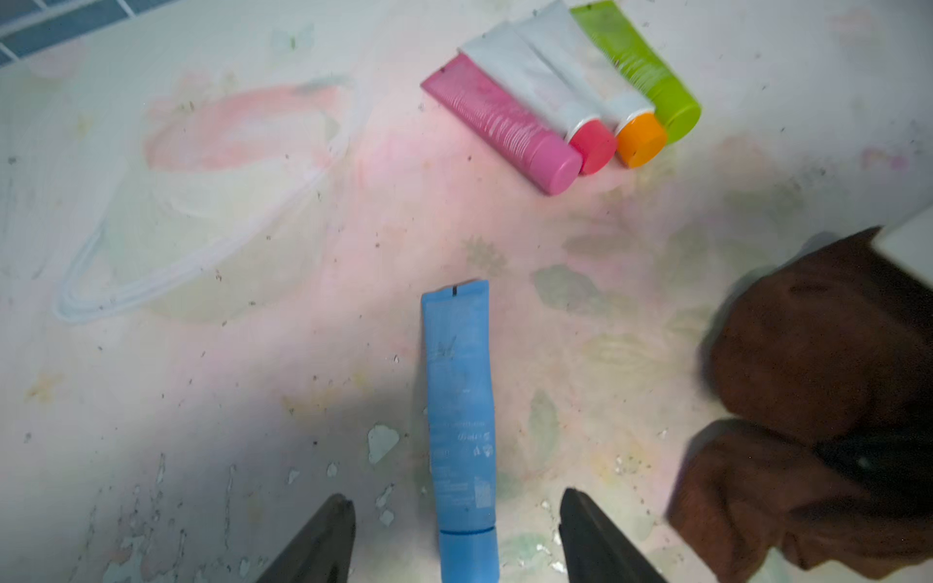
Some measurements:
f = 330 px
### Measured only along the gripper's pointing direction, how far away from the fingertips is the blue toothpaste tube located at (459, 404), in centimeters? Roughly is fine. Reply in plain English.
Projected onto the approach axis, the distance from the fingertips to the blue toothpaste tube located at (459, 404) comes to 7 centimeters.

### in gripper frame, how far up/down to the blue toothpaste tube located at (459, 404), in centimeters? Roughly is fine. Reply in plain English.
In the gripper frame, the vertical correction needed to align with the blue toothpaste tube located at (459, 404) is 3 centimeters down.

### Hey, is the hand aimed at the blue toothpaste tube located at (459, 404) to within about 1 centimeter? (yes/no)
no

